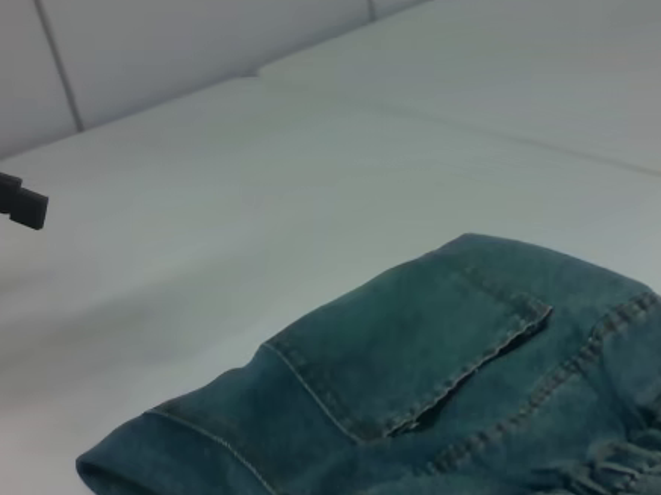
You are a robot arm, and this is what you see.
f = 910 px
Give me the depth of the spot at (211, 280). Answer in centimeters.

60.8 cm

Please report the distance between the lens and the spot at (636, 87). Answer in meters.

0.783 m

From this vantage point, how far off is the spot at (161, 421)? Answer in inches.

16.3 in

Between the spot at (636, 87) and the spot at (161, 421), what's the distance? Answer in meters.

0.543 m

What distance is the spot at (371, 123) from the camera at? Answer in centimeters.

82.2 cm

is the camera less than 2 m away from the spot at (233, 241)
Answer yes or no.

Yes

